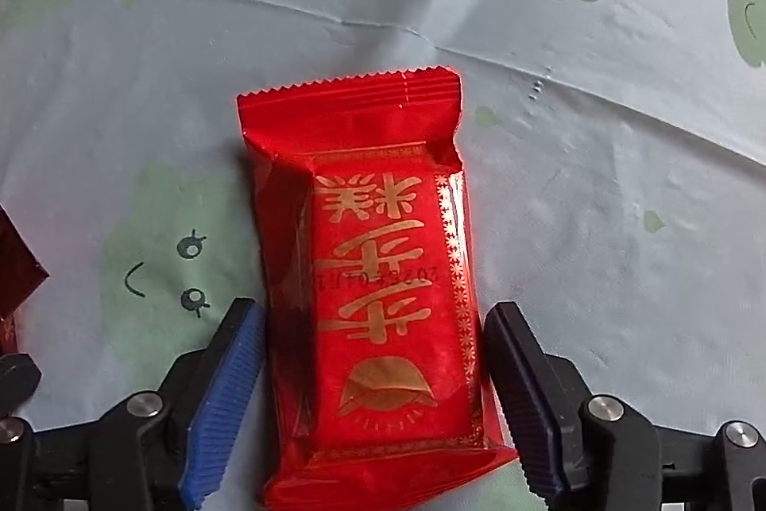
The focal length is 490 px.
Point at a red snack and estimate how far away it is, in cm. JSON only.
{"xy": [383, 397], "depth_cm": 9.5}
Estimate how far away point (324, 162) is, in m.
0.117
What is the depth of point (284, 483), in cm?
9.4
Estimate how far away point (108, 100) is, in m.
0.140
